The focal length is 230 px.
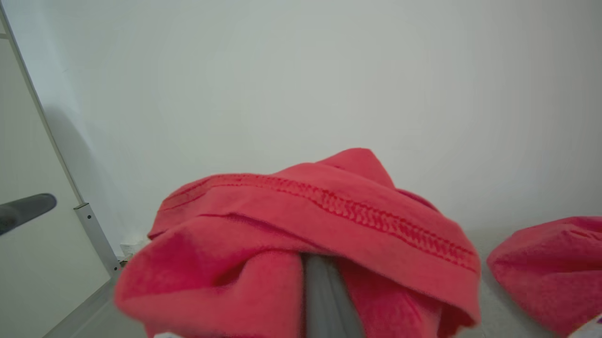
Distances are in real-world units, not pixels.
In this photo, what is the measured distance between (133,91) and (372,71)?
2.273 ft

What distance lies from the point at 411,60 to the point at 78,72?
981 mm

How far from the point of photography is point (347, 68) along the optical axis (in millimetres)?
538

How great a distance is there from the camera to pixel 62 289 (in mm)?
667

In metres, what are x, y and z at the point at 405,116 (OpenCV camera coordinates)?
(0.252, -0.172, 0.549)

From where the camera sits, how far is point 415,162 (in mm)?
585

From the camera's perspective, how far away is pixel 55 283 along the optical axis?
651mm

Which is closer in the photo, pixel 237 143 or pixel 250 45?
pixel 250 45

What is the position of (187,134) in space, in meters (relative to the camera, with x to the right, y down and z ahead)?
(-0.345, -0.162, 0.698)

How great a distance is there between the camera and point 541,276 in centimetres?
22.7

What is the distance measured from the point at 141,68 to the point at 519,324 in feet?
3.12

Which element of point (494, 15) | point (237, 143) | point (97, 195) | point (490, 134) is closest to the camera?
point (494, 15)

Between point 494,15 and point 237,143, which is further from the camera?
point 237,143

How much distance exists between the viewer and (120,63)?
2.149 feet

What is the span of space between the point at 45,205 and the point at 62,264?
190 mm

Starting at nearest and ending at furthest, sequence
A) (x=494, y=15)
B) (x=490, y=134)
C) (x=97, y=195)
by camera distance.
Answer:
(x=494, y=15)
(x=490, y=134)
(x=97, y=195)

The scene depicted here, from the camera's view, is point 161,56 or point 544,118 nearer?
point 544,118

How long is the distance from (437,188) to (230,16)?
67.9 cm

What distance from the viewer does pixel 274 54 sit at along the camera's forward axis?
1.837 feet

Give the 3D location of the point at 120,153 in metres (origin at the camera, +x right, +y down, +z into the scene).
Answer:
(-0.627, -0.119, 0.783)

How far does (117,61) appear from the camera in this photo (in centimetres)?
65.5

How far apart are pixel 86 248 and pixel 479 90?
1228 millimetres

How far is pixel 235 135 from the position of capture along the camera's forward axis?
0.67 meters
